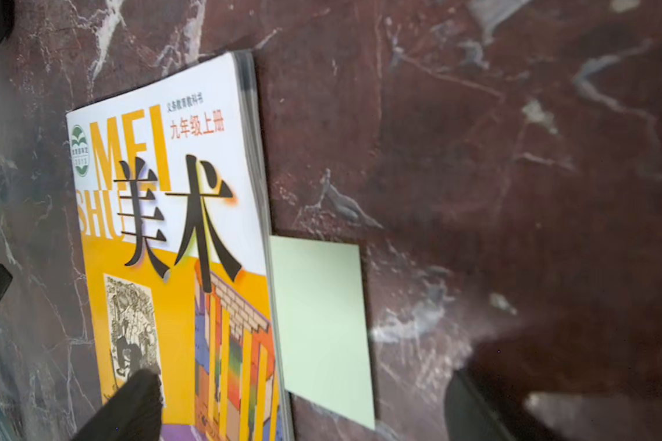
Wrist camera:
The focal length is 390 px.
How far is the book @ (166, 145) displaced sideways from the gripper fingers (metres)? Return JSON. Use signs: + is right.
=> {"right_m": -0.06}
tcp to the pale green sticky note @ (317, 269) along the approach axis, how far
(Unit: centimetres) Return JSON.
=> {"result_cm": 4}
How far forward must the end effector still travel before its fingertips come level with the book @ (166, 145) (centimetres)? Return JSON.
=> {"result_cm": 10}
